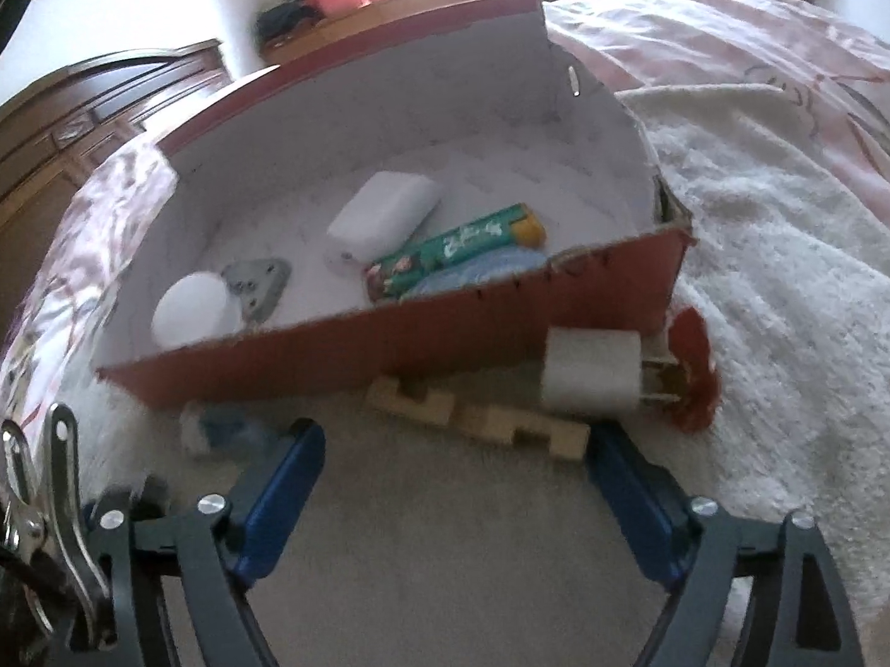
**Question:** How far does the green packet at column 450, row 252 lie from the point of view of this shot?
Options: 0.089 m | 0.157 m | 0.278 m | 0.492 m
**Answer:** 0.157 m

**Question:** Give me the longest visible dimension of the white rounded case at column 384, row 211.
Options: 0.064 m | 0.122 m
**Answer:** 0.064 m

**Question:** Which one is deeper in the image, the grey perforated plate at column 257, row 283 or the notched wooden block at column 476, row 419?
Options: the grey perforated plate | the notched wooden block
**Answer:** the grey perforated plate

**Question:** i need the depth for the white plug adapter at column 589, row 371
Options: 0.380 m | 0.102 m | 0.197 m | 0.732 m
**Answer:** 0.102 m

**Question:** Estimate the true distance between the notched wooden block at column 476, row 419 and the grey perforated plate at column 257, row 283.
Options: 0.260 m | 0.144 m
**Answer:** 0.144 m

